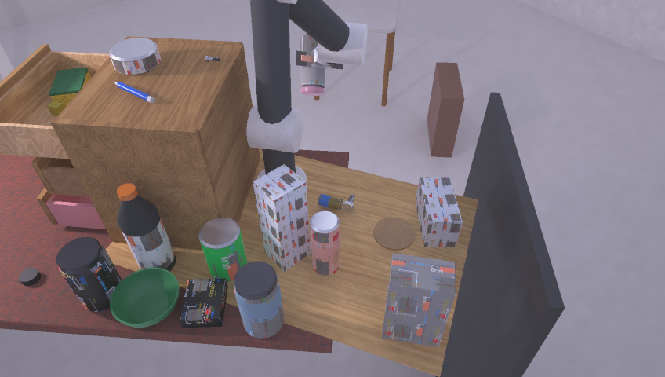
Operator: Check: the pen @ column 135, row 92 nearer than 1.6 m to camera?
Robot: yep
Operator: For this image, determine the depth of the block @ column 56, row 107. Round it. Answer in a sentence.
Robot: The range from the camera to the block @ column 56, row 107 is 0.92 m.
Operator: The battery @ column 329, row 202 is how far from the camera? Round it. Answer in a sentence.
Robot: The battery @ column 329, row 202 is at a depth of 1.03 m.
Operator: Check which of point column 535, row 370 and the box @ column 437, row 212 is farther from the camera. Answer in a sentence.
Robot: For point column 535, row 370 versus the box @ column 437, row 212, the deeper object is point column 535, row 370.
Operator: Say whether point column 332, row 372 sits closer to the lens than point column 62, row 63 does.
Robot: nope
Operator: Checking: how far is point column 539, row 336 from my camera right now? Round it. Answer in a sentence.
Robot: The estimated depth of point column 539, row 336 from the camera is 0.72 m.
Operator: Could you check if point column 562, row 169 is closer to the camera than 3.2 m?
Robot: yep
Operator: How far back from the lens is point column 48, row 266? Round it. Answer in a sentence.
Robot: The picture puts point column 48, row 266 at a depth of 0.94 m.
